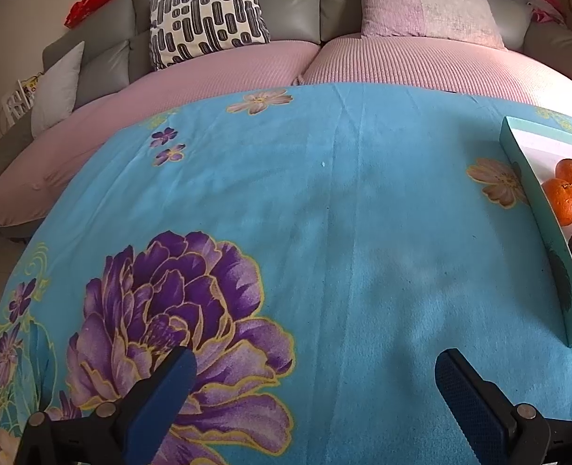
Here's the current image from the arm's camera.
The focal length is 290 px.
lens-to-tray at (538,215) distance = 0.16 m
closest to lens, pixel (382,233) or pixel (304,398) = pixel (304,398)
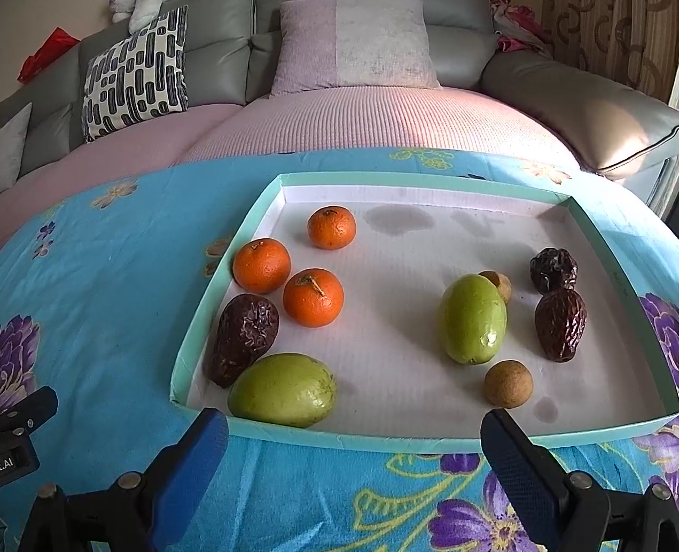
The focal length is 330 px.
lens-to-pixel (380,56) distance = 0.66 m
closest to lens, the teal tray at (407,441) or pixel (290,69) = the teal tray at (407,441)
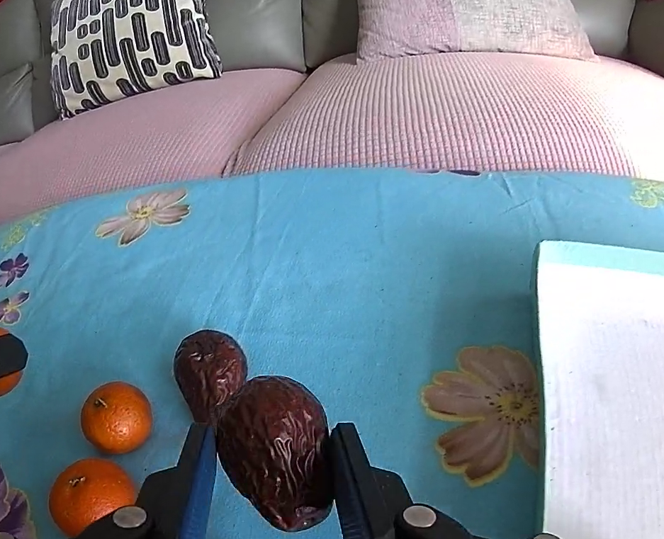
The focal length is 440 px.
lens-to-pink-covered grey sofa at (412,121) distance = 0.42 m
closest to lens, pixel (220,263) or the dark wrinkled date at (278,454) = the dark wrinkled date at (278,454)
